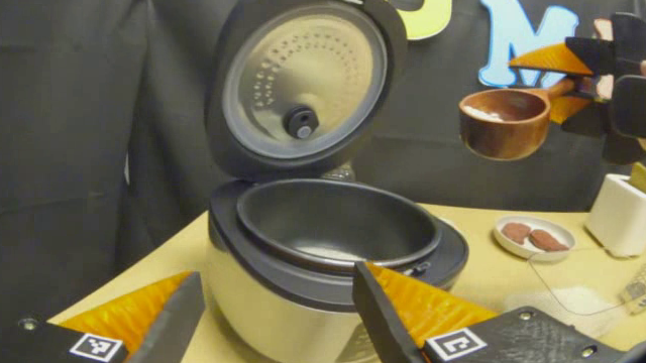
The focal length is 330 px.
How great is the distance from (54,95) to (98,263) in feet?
1.68

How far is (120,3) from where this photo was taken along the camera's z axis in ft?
1.84

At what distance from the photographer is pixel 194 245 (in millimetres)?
486

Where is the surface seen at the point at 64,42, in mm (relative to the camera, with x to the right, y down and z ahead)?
(-553, -308, 462)

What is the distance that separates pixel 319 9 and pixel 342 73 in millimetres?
108

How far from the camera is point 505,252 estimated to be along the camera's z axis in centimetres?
60.0

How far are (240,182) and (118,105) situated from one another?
1.727 ft

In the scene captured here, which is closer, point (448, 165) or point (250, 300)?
point (250, 300)

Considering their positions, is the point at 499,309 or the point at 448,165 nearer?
the point at 499,309

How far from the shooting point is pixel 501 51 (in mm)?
759

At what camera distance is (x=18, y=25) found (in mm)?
341

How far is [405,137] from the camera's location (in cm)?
85.0

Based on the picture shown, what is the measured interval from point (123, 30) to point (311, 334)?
82.3 cm

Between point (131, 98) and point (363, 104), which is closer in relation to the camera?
point (363, 104)

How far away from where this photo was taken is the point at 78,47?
50.1cm

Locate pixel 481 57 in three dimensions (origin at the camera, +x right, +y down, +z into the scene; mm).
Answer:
(464, -362, 771)

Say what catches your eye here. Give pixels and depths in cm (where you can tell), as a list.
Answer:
- glass bowl (564,297)
- rice cooker (298,311): 22.1 cm
- white chopstick holder (626,214)
- dark inner pot (338,222): 44.4 cm
- wooden spoon (501,122)

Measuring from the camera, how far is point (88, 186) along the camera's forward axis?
2.079 ft
